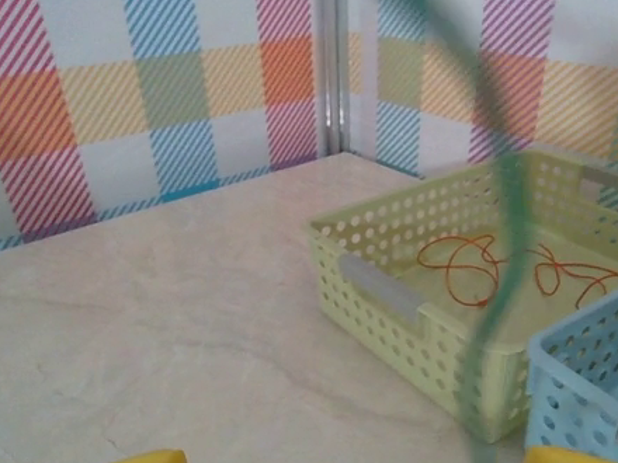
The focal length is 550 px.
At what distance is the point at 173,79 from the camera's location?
716 mm

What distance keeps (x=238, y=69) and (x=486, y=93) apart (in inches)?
12.99

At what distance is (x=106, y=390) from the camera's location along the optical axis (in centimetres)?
39.4

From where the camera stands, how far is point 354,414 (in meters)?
0.356

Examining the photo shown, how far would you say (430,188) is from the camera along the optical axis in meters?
0.498

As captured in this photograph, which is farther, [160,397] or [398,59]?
[398,59]

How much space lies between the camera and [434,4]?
2.198ft

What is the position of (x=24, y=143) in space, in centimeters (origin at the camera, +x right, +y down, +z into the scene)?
(-31.5, -9.6, 64.0)

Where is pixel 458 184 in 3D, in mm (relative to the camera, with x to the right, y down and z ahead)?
(141, -44, 517)

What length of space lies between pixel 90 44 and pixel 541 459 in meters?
0.677

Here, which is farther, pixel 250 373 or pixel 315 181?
pixel 315 181

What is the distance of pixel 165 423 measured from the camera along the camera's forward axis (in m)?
0.361

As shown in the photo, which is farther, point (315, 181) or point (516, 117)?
point (315, 181)

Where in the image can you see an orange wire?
[493, 258]

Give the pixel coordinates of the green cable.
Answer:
(510, 212)

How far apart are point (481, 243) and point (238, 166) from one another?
0.397 m

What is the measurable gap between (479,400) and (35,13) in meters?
0.582

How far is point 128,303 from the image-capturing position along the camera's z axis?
49.5 centimetres

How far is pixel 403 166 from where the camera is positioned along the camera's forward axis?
790mm
